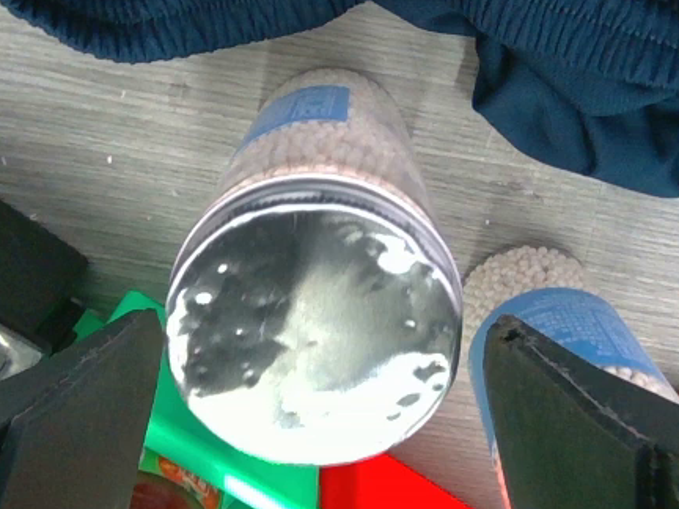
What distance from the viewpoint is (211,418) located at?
0.138 m

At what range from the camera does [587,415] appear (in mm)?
90

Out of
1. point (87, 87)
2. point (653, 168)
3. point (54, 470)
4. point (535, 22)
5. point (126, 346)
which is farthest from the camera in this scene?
point (87, 87)

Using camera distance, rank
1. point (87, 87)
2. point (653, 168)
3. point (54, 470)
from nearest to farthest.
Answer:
point (54, 470) < point (653, 168) < point (87, 87)

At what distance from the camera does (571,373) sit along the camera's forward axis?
0.106 m

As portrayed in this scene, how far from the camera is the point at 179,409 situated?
236 millimetres

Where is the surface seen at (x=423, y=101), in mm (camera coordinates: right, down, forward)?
(32, -58, 256)

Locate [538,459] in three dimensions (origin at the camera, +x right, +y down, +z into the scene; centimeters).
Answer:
(3.2, 3.3, 11.2)

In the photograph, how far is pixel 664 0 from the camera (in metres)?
0.200

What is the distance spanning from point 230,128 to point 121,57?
5.4cm

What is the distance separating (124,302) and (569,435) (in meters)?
0.219

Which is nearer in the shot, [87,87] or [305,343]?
[305,343]

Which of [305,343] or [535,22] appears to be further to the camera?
[535,22]

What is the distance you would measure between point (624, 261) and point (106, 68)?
0.721ft

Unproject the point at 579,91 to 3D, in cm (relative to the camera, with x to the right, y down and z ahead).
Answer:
(7.5, -5.1, 21.4)

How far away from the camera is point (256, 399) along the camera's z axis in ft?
0.445

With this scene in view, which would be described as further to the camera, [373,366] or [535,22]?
[535,22]

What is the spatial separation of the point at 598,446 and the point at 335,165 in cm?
7.6

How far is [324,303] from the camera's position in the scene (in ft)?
0.429

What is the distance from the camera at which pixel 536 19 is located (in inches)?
7.74

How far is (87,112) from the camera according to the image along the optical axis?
0.260 meters

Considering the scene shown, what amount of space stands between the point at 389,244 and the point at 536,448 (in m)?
0.044

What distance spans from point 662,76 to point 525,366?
111 mm
